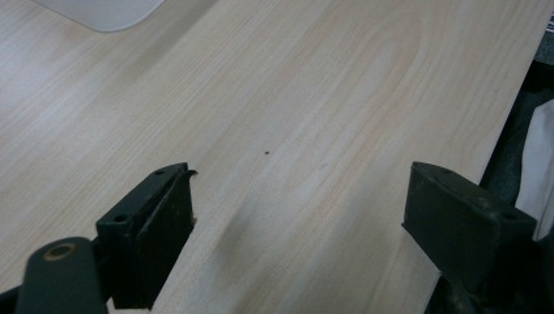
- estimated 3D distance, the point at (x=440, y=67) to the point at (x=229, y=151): 12 centimetres
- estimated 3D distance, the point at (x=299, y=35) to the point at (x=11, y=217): 18 centimetres
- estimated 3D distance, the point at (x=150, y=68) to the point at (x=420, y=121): 15 centimetres
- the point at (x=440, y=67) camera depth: 15 centimetres
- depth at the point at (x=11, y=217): 14 centimetres
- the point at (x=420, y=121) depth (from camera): 13 centimetres
